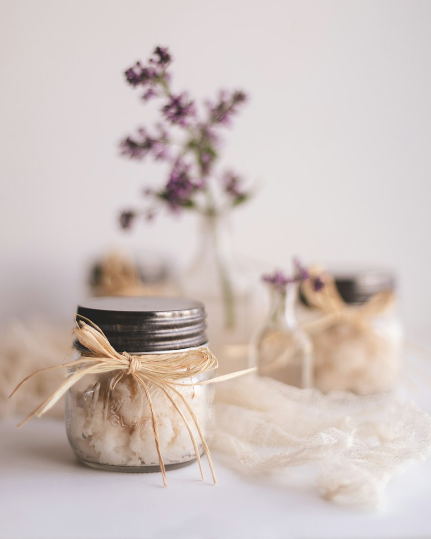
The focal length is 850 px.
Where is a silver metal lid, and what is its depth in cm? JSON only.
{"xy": [148, 321], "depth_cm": 48.6}
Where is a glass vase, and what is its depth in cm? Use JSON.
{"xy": [222, 293], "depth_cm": 64.7}
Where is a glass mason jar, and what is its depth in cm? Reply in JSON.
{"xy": [126, 400], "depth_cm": 47.9}
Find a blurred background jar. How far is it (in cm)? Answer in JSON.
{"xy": [354, 330], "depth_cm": 63.4}
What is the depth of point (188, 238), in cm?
87.0
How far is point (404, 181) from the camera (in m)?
0.876
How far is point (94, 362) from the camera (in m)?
0.486
